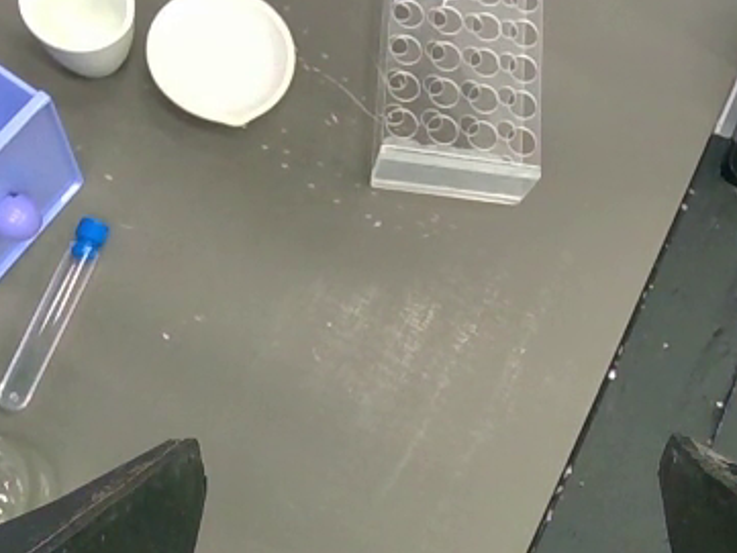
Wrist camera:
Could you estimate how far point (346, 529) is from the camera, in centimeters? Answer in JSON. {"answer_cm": 34.8}
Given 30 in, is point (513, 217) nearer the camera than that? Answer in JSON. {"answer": true}
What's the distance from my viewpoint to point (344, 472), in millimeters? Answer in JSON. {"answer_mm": 355}
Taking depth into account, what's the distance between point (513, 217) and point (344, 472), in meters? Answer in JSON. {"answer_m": 0.152}
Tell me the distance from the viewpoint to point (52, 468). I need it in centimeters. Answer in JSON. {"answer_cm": 33.9}
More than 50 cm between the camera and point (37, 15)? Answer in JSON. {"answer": false}
